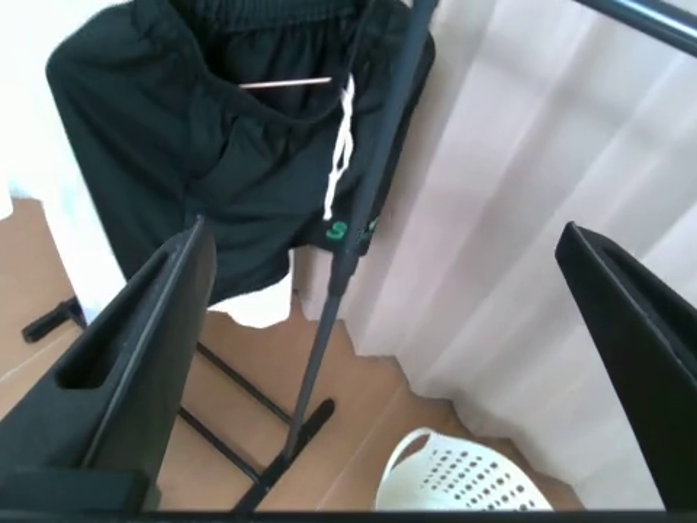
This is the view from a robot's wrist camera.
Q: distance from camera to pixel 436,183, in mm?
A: 954 mm
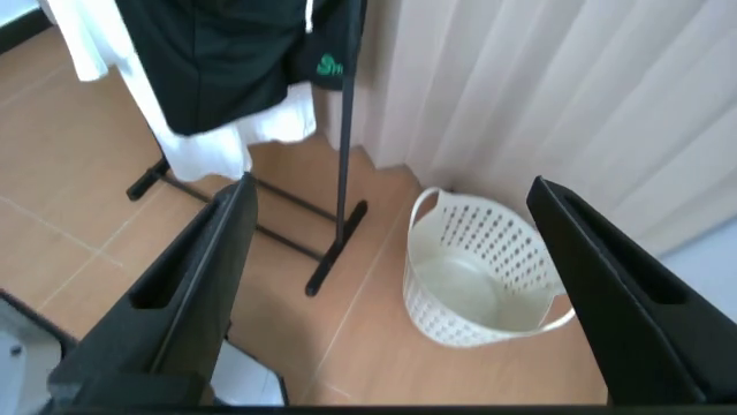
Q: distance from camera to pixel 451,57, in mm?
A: 1045 mm
